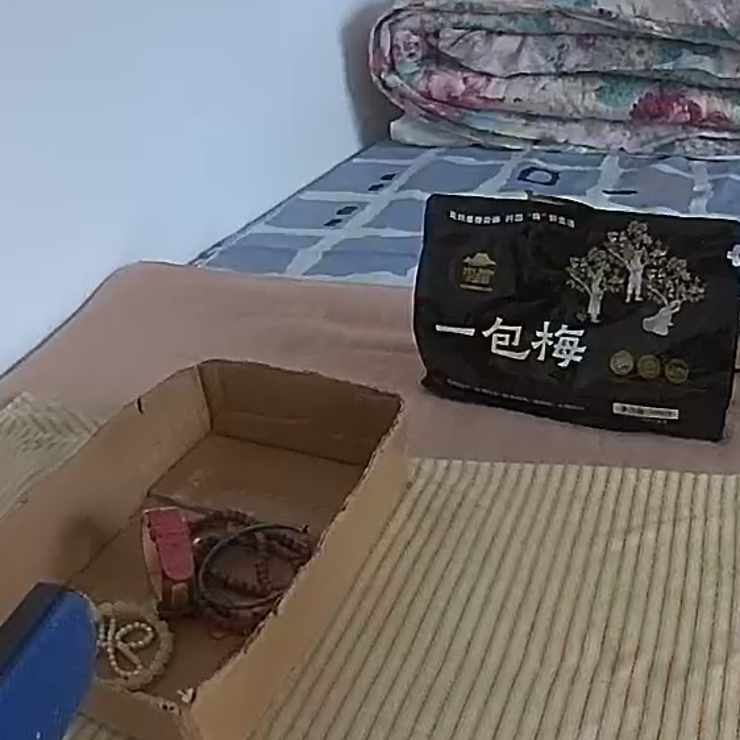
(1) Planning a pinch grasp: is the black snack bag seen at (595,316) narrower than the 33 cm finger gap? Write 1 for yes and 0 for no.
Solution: 1
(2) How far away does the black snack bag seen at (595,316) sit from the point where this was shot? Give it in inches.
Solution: 21.9 in
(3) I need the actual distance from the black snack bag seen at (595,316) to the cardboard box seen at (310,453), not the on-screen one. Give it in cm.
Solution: 21.8 cm
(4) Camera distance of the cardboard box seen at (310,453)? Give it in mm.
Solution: 546 mm
